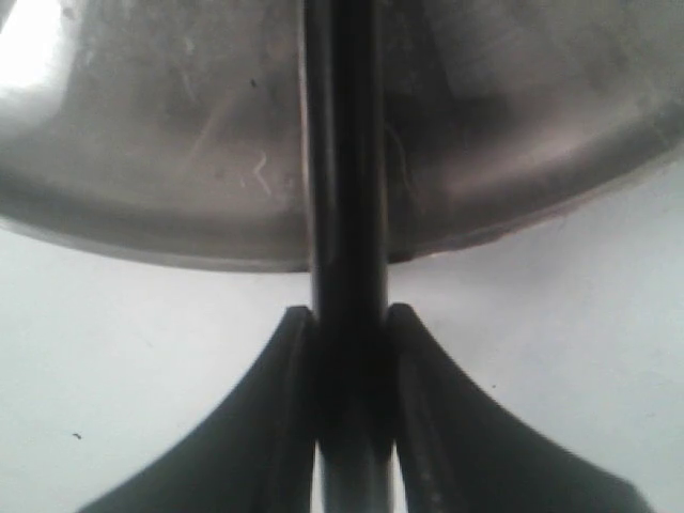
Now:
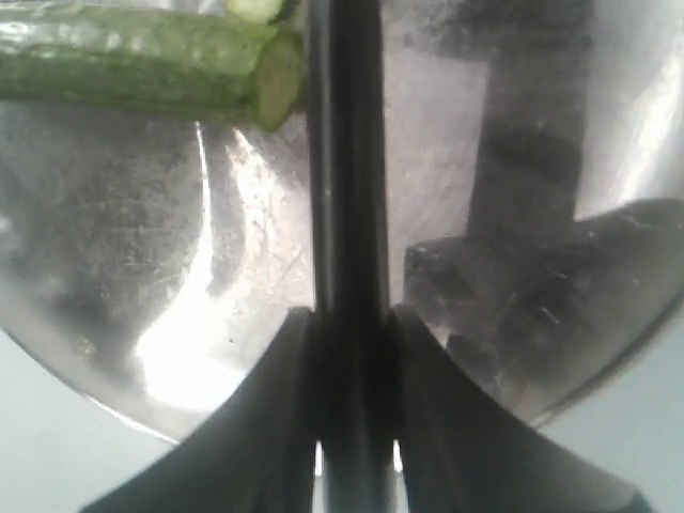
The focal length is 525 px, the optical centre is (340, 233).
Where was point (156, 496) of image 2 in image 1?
on the gripper
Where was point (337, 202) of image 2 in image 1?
moved
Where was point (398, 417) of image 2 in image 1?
on the gripper
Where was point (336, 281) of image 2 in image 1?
moved
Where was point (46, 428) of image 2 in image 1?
out of view
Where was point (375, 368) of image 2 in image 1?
on the gripper
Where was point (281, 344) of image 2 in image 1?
moved
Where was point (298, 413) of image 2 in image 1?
on the gripper
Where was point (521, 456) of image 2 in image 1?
on the gripper
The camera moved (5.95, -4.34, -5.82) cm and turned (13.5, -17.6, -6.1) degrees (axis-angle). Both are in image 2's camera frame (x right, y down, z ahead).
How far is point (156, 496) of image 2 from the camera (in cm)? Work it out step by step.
Same point in image 1: it moves with the camera, so can't triangulate
Depth ≈ 5.9 cm
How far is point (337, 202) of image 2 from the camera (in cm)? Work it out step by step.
Same point in image 1: it moved, so can't triangulate
Depth ≈ 10.4 cm
